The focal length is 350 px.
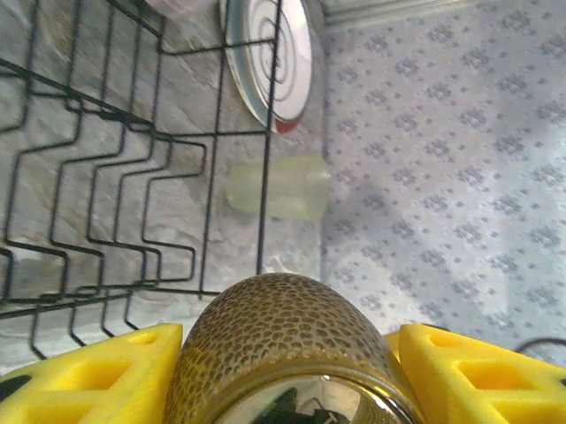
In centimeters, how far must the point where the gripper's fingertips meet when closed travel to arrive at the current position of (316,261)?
65.0

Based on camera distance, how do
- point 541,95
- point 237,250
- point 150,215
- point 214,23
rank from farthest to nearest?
point 541,95
point 237,250
point 214,23
point 150,215

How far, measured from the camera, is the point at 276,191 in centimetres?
40.2

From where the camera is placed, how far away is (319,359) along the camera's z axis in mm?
70

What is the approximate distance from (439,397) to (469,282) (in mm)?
737

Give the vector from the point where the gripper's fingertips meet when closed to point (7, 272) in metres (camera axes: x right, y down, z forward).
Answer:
(-0.185, 0.005, 0.133)

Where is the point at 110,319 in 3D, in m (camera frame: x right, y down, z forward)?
(-0.152, 0.092, 0.296)

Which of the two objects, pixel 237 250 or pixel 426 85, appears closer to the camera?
pixel 237 250

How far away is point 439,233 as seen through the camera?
28.74 inches

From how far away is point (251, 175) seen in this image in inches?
16.57

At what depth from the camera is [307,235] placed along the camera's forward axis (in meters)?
0.690

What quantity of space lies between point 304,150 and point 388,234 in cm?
28.0

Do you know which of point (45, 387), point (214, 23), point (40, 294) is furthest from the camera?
point (214, 23)

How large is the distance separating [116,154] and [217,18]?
223 mm

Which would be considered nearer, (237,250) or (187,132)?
(187,132)

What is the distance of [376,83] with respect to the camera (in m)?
0.767

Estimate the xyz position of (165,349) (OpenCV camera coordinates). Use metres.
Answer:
(-0.028, 0.031, 0.078)

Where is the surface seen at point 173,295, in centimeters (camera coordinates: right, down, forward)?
(-11.9, 8.7, 36.4)

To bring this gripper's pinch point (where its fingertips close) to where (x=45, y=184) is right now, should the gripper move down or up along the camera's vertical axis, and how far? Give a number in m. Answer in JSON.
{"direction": "up", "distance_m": 0.055}

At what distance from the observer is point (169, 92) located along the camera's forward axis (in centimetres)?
34.6

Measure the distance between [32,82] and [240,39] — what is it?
0.241 meters

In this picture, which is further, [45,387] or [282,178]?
[282,178]

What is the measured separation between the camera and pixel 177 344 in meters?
0.086

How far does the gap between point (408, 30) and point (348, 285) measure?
578 mm

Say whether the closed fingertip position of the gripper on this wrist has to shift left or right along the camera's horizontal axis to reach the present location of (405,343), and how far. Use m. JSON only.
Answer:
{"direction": "right", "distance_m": 0.028}

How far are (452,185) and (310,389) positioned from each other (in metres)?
0.734

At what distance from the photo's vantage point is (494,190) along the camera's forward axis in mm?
681
